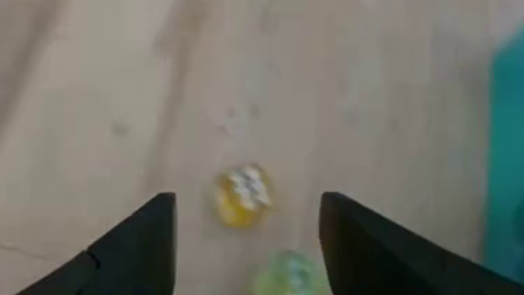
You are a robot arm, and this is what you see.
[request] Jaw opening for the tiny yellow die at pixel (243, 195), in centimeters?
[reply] 1.9cm
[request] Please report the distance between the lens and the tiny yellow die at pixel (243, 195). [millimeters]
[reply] 143mm
